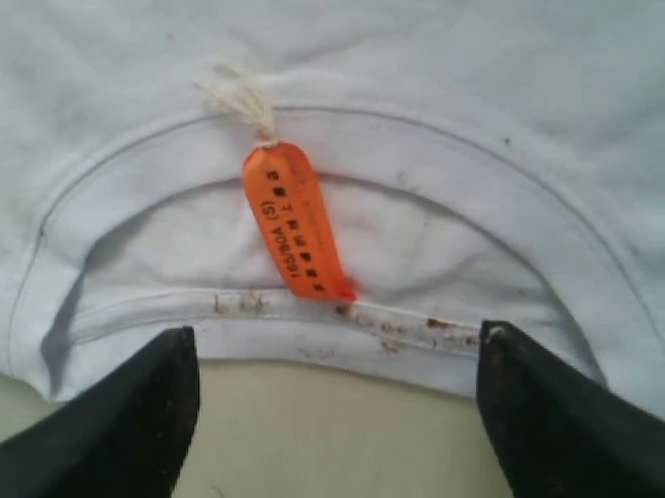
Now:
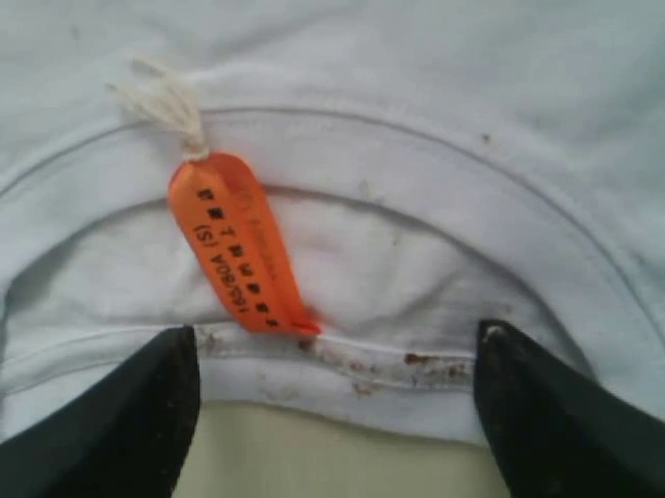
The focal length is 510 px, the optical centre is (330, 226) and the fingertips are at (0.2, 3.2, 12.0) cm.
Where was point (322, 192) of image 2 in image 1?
[366, 180]
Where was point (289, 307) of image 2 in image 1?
[332, 276]
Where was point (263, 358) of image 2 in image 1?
[303, 321]
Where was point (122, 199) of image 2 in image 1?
[195, 179]
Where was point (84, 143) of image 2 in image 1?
[170, 130]
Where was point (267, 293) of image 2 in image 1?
[316, 261]
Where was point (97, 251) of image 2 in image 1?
[168, 221]
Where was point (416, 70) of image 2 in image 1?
[450, 82]
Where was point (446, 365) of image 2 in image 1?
[463, 334]
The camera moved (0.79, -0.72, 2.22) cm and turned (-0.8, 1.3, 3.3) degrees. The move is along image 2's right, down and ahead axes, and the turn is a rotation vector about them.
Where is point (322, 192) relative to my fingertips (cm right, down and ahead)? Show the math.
Same point in image 1: (366, 180)
Lens distortion: small
Without the rotation = (366, 180) rotated by (0.8, -1.3, -3.3) degrees = (352, 171)
Parallax in x = 352 − 322 = 30 px
Pixels from centre = 352 − 330 = 22 px
Depth = (focal length × move right − pixels from centre × move ahead) ÷ parallax = (510 × 0.79 − 22 × 2.22) ÷ 30 = (402.9 − 48.84) ÷ 30 = 354.06 ÷ 30 = 11.8 cm
Right of the camera = (x − centre x) × depth ÷ focal length = (322 − 330) × 11.8 ÷ 510 = -0.2 cm
Down from the camera = (y − centre y) × depth ÷ focal length = (192 − 226) × 11.8 ÷ 510 = -0.8 cm
From the fingertips = (right, down, depth) − fingertips = (-0.2, -0.8, 11.8) − (0.2, 3.2, 12.0) = (-0.4, -4.0, -0.2) cm
Between the fingers? no
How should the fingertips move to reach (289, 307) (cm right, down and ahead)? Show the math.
Same point in image 1: (332, 276)
Lens distortion: small
Without the rotation = (332, 276) rotated by (0.8, -1.3, -3.3) degrees = (323, 269)
Parallax in y = 269 − 307 = -38 px
Pixels from centre = 269 − 226 = 43 px
Depth = (focal length × move down − pixels from centre × move ahead) ÷ parallax = (510 × (-0.72) − 43 × 2.22) ÷ (-38) = (-367.2 − 95.46) ÷ (-38) = -462.66 ÷ (-38) = 12.2 cm
Right of the camera = (x − centre x) × depth ÷ focal length = (289 − 330) × 12.2 ÷ 510 = -1.0 cm
Down from the camera = (y − centre y) × depth ÷ focal length = (307 − 226) × 12.2 ÷ 510 = 1.9 cm
From the fingertips = (right, down, depth) − fingertips = (-1.0, 1.9, 12.2) − (0.2, 3.2, 12.0) = (-1.2, -1.3, 0.2) cm
Between the fingers? maybe
